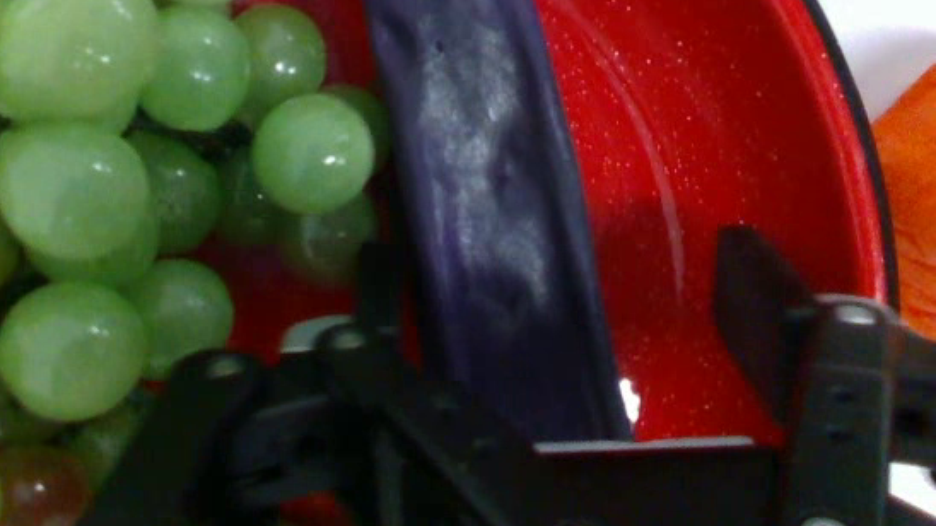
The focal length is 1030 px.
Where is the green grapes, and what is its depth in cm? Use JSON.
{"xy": [64, 180], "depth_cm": 14.2}
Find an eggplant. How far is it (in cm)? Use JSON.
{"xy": [465, 144], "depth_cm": 17.7}
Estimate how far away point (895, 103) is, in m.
0.216
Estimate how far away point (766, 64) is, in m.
0.193
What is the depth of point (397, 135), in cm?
18.1
